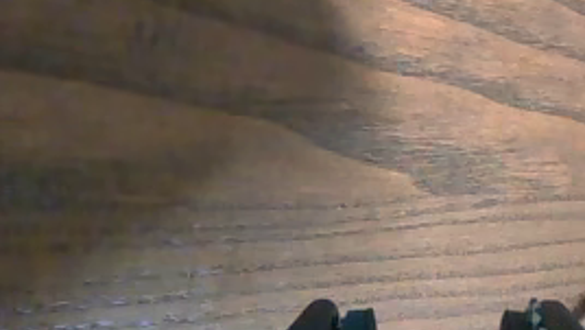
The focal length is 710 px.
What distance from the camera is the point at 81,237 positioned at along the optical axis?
0.119m

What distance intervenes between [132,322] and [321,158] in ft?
0.138

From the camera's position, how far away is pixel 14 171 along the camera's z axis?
11.5cm

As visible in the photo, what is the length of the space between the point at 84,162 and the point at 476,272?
8.3 centimetres

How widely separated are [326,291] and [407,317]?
2.0 centimetres

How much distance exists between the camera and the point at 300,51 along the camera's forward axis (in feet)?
0.434

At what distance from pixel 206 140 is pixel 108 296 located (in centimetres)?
2.8

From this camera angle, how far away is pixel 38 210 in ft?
0.381

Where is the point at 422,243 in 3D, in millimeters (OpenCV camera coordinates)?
(27, 16, 147)

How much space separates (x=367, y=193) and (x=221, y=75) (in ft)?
0.121

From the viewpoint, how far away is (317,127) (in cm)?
13.5

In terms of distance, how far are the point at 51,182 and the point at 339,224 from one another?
0.051 m

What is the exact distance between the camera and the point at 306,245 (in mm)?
136

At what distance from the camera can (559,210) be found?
0.537 ft

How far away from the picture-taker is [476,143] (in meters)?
0.151

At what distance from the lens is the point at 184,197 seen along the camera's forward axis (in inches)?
4.94

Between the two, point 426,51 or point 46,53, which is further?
point 426,51

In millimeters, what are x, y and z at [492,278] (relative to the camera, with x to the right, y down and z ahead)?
(44, 25, 156)

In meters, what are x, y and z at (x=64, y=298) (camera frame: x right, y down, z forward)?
(-0.033, 0.020, 0.119)
